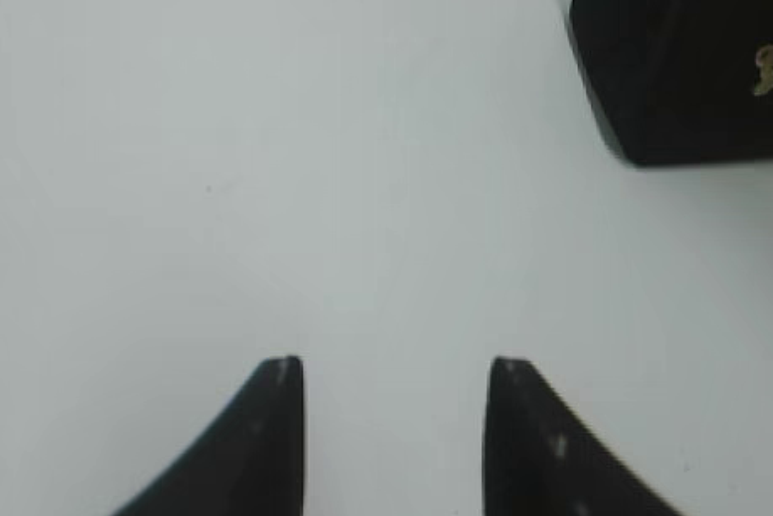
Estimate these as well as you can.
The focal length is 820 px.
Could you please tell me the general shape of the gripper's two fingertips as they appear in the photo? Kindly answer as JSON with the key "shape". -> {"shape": "tapered"}
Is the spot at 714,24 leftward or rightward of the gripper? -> Going by the photo, right.
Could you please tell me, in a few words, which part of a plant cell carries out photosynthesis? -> The chloroplast
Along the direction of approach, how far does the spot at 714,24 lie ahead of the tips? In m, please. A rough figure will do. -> 0.30 metres from the fingertips.
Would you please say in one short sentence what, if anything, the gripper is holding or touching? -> The gripper doesn't appear to be holding anything.
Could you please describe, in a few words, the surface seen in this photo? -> A plain, pale grey-white surface
